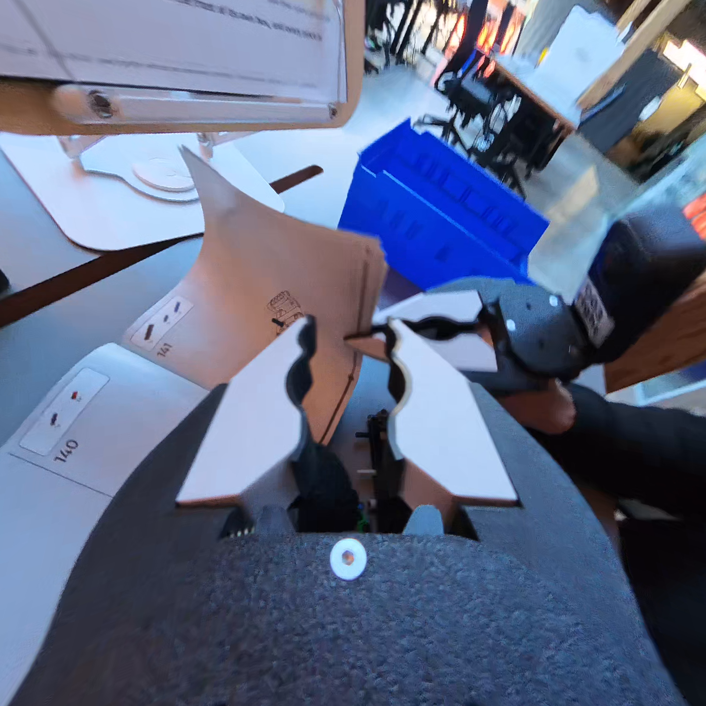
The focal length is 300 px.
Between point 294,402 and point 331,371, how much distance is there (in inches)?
6.06

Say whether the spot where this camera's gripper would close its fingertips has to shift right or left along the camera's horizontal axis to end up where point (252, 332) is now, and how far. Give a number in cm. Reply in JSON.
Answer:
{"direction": "left", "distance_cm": 8.9}

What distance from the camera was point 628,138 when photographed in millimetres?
4993

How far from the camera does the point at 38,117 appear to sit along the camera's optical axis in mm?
155

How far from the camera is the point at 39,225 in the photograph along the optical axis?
9.73 inches

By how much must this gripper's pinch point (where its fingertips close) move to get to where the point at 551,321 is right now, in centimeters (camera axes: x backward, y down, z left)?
(-5.2, -0.7, -13.7)

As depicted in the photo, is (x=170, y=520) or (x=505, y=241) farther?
(x=505, y=241)

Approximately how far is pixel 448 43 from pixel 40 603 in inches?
249.43

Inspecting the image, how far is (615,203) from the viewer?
451.3cm

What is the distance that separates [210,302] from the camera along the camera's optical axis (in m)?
0.263

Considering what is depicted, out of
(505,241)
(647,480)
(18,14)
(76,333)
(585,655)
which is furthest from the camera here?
(505,241)

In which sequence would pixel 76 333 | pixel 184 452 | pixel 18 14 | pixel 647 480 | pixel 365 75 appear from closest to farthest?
pixel 184 452
pixel 18 14
pixel 76 333
pixel 647 480
pixel 365 75

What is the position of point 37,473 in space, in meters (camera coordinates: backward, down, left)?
(-0.170, 0.069, 0.181)

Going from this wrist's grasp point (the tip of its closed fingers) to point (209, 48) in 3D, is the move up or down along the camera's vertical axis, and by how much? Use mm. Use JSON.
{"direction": "up", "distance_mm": 189}

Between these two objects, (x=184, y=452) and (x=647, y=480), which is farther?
(x=647, y=480)

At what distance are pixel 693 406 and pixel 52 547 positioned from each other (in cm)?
258.1

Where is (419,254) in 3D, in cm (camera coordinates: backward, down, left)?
(-38.1, -12.7, -8.5)

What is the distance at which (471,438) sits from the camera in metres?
0.076

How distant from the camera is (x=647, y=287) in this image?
137mm

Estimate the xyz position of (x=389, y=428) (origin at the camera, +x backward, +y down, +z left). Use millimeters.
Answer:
(-80, 20, -10)

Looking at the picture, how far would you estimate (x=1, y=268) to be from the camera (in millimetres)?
220

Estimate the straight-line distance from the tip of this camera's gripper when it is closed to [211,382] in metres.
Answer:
0.141

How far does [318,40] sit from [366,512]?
15.86 inches

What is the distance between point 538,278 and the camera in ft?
7.998

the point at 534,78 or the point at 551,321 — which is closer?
the point at 551,321

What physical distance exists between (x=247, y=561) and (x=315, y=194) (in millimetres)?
465

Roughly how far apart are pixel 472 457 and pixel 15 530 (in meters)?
0.237
